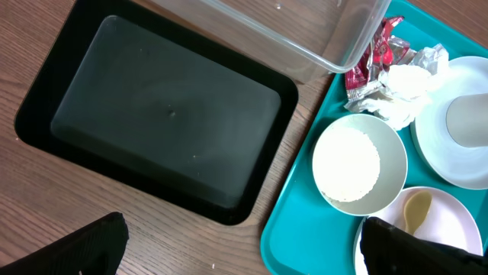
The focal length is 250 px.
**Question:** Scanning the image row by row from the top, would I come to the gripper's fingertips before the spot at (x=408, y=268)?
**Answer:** Yes.

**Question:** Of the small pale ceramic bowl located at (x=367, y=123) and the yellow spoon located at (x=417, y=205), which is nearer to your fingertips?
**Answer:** The small pale ceramic bowl.

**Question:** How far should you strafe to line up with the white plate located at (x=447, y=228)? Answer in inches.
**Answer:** 11.2 inches to the right.

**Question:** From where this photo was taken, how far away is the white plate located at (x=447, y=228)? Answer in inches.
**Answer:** 13.6 inches.

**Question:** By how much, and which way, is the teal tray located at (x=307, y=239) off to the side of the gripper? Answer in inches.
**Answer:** 3.3 inches to the right.

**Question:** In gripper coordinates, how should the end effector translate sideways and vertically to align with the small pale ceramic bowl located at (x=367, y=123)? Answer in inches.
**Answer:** 6.0 inches to the right / 1.8 inches down.

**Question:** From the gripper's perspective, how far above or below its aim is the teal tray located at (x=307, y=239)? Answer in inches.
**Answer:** 7.6 inches down.

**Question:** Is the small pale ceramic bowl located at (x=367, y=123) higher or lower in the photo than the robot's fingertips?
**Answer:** Higher.

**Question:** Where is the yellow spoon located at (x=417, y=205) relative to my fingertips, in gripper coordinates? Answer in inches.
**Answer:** 9.4 inches to the right / 6.3 inches down / 7.6 inches forward.

